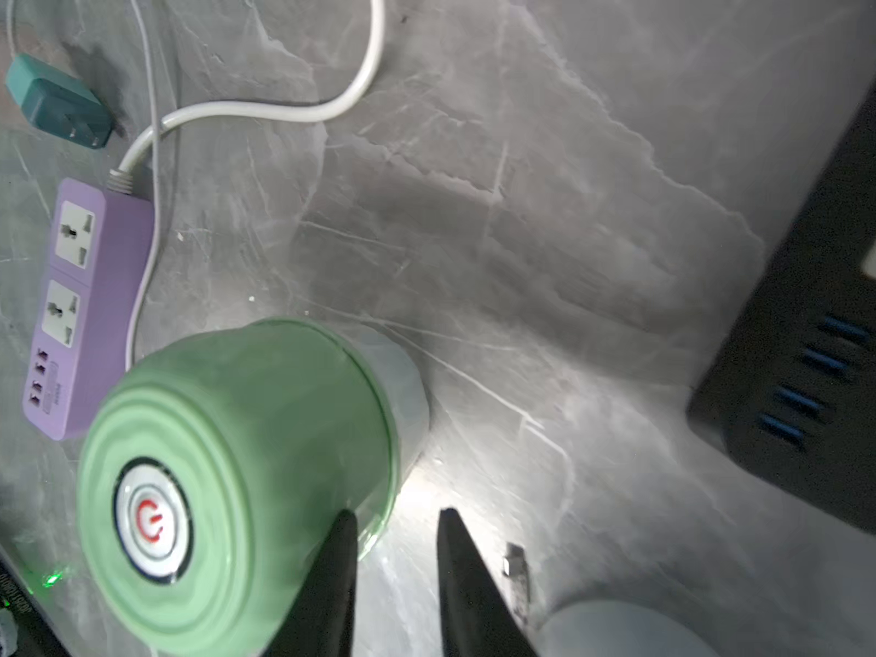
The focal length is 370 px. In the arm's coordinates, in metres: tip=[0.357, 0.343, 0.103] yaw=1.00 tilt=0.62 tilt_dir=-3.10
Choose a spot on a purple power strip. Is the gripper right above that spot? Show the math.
Purple power strip: pixel (104, 222)
Going straight down, the gripper lands at: (457, 440)
Error right in the picture ≈ -0.209 m
Error up in the picture ≈ 0.108 m
Picture right, in the arm's axes = (cos(yaw), sin(yaw)) = (cos(1.00), sin(1.00)) = (0.540, 0.841)
Picture up, in the arm's axes = (-sin(yaw), cos(yaw)) = (-0.841, 0.540)
Move = error right × picture right + error up × picture up = -0.209 × (0.540, 0.841) + 0.108 × (-0.841, 0.540) = (-0.204, -0.117) m
Goal = tip + move = (0.357, 0.343) + (-0.204, -0.117) = (0.153, 0.226) m
Length of the move = √((-0.204)² + (-0.117)²) = 0.235 m
Lined up (within 0.02 m)? 0.235 ≥ 0.02, so no
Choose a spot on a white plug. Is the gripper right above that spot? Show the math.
White plug: pixel (64, 302)
Going straight down, the gripper lands at: (457, 440)
Error right in the picture ≈ -0.250 m
Error up in the picture ≈ 0.064 m
Picture right, in the arm's axes = (cos(yaw), sin(yaw)) = (cos(1.00), sin(1.00)) = (0.540, 0.841)
Picture up, in the arm's axes = (-sin(yaw), cos(yaw)) = (-0.841, 0.540)
Move = error right × picture right + error up × picture up = -0.250 × (0.540, 0.841) + 0.064 × (-0.841, 0.540) = (-0.189, -0.176) m
Goal = tip + move = (0.357, 0.343) + (-0.189, -0.176) = (0.168, 0.167) m
Length of the move = √((-0.189)² + (-0.176)²) = 0.258 m
Lined up (within 0.02 m)? 0.258 ≥ 0.02, so no
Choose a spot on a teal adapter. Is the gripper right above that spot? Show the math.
Teal adapter: pixel (57, 101)
Going straight down, the gripper lands at: (457, 440)
Error right in the picture ≈ -0.248 m
Error up in the picture ≈ 0.183 m
Picture right, in the arm's axes = (cos(yaw), sin(yaw)) = (cos(1.00), sin(1.00)) = (0.540, 0.841)
Picture up, in the arm's axes = (-sin(yaw), cos(yaw)) = (-0.841, 0.540)
Move = error right × picture right + error up × picture up = -0.248 × (0.540, 0.841) + 0.183 × (-0.841, 0.540) = (-0.288, -0.110) m
Goal = tip + move = (0.357, 0.343) + (-0.288, -0.110) = (0.069, 0.233) m
Length of the move = √((-0.288)² + (-0.110)²) = 0.308 m
Lined up (within 0.02 m)? 0.308 ≥ 0.02, so no
